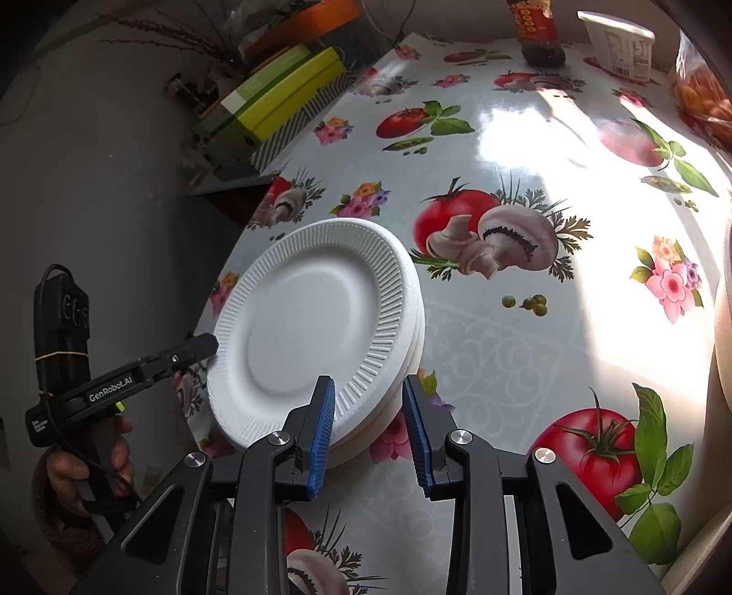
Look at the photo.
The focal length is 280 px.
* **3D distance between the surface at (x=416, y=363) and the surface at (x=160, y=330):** 108 centimeters
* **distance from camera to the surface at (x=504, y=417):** 12 centimeters
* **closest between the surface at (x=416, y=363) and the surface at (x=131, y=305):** the surface at (x=416, y=363)
